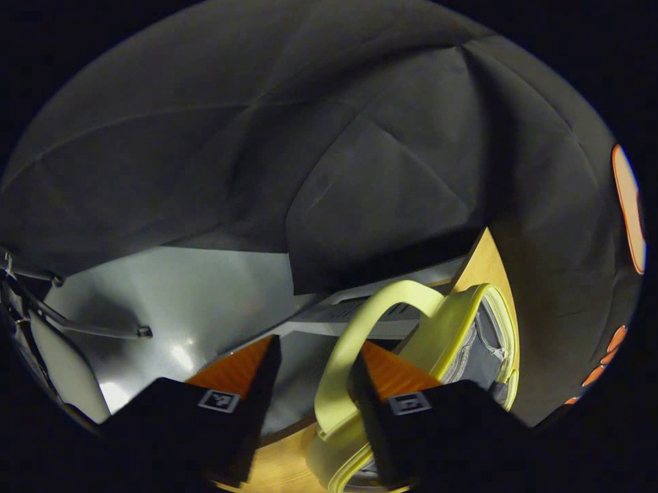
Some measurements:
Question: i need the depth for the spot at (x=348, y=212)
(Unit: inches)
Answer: About 20.4 in

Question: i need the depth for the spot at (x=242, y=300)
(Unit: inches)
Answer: About 25.5 in

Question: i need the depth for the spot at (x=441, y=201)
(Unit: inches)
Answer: About 17.8 in

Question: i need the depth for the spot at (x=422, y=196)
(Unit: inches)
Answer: About 18.0 in

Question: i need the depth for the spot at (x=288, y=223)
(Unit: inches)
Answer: About 22.9 in

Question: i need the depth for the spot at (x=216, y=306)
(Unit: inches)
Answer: About 23.6 in

